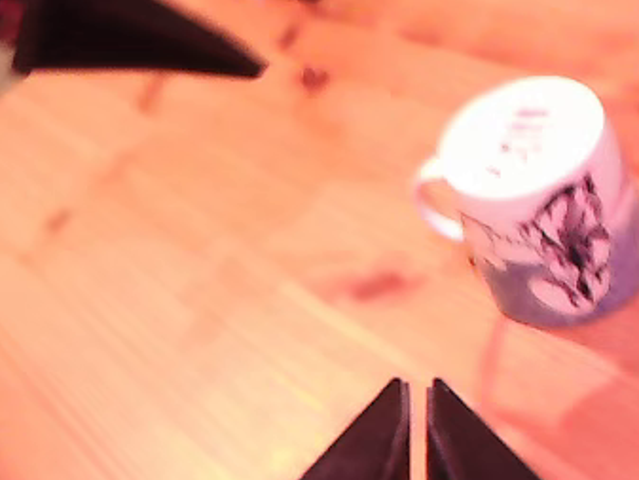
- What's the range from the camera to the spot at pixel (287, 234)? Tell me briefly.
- About 50.8 cm from the camera.
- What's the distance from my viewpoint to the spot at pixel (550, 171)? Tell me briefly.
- 33.0 cm from the camera.
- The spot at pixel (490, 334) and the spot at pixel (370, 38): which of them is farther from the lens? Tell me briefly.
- The farther one is the spot at pixel (370, 38).
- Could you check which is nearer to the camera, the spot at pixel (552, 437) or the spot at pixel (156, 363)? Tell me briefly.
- Should be the spot at pixel (552, 437).
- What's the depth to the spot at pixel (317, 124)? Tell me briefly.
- 57.2 cm, roughly.
